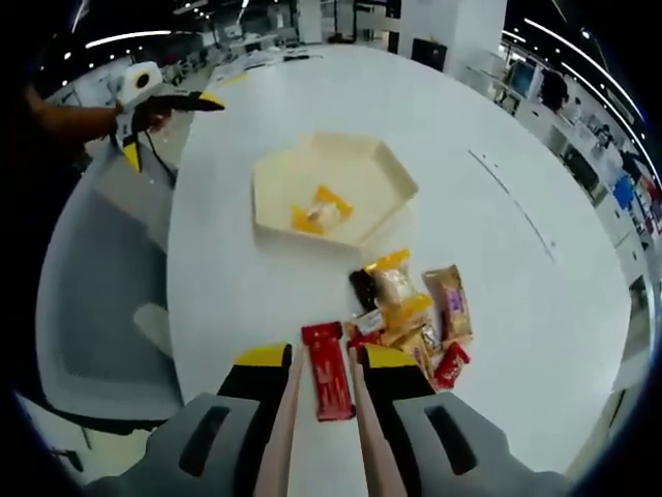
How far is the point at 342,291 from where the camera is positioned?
22.4 centimetres

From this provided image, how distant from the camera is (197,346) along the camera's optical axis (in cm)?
19.4

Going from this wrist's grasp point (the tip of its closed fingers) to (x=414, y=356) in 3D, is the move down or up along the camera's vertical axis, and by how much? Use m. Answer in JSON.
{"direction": "down", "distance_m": 0.041}

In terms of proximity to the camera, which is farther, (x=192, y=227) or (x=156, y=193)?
(x=156, y=193)

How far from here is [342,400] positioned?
0.529 feet

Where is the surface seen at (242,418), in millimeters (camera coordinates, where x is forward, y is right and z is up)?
(49, -26, -52)

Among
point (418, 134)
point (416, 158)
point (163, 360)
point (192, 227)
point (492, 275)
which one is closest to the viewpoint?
point (163, 360)

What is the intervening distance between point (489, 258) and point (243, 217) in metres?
0.338

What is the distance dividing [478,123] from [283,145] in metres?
0.554

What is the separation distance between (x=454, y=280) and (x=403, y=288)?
0.213 feet

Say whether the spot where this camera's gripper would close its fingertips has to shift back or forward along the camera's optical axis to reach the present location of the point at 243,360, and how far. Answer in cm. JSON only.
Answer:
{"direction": "back", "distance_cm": 4.6}

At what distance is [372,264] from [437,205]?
0.491 ft

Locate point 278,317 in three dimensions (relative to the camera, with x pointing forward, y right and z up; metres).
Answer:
(0.212, -0.050, -0.068)

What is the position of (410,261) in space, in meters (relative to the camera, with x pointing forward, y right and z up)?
(0.239, 0.094, -0.012)

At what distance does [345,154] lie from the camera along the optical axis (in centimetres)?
32.4

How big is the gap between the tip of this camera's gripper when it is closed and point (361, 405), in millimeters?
63

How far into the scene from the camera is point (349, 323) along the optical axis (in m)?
0.202

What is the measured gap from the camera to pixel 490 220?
269 millimetres

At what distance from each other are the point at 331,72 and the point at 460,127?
1.726 ft

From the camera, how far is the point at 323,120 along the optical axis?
1.325 feet

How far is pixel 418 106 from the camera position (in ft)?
1.525

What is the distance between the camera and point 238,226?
0.270 metres

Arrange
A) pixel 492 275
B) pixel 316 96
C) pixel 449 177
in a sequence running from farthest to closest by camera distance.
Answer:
pixel 316 96
pixel 449 177
pixel 492 275

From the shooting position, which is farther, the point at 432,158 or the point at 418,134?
the point at 418,134

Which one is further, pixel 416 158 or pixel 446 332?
pixel 416 158

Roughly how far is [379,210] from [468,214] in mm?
142

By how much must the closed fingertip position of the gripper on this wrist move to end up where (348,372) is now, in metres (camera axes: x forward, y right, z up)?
(0.056, 0.008, -0.059)
